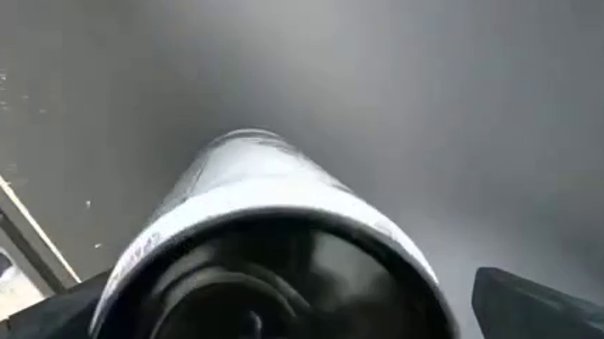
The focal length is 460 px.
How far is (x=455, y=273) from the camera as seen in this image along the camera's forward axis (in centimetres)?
24.8

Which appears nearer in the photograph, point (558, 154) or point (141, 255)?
point (141, 255)

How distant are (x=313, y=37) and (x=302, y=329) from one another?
163 millimetres

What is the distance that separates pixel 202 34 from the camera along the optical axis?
0.206 metres

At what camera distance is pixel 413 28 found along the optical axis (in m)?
0.217

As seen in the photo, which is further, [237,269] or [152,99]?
[152,99]

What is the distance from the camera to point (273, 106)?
216mm

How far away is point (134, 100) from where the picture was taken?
0.208m

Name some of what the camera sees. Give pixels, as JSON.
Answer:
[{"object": "grey can", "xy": [265, 325]}]

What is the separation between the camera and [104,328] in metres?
0.068

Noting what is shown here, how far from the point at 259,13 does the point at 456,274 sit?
6.57 inches

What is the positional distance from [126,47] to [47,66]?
37 mm

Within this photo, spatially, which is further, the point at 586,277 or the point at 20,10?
the point at 586,277

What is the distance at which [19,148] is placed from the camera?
205mm

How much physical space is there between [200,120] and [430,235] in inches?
5.16

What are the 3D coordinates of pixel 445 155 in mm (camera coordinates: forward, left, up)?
(234, -71, 7)

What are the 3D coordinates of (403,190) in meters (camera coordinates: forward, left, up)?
(0.235, -0.051, -0.011)

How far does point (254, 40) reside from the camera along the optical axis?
20.9 cm
